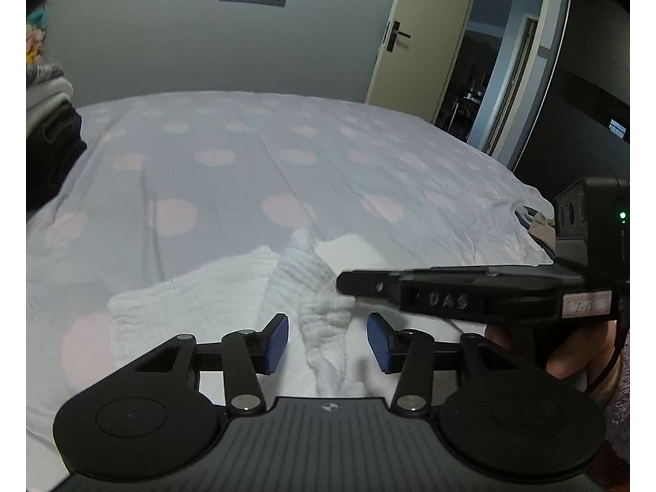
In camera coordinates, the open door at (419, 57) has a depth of 1.667 metres.
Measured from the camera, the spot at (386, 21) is 1.432 metres away.
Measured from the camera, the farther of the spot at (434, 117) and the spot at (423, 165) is the spot at (434, 117).
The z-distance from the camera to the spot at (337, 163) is 0.503 metres.
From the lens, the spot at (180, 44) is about 1.102 metres away.
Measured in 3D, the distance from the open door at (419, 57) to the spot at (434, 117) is 0.620 metres.
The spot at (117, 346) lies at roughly 0.160 metres from the camera.
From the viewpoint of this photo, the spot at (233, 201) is 0.332 metres away.
